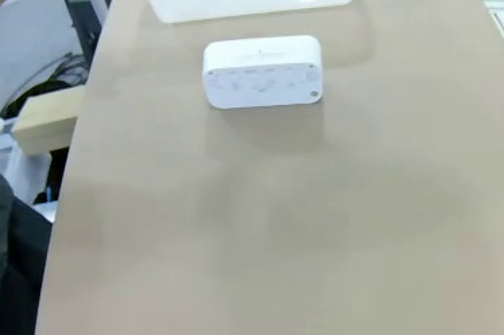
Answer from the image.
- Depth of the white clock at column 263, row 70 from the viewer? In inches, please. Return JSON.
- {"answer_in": 20.5}
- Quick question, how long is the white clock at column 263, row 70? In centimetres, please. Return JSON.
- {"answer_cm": 13.3}
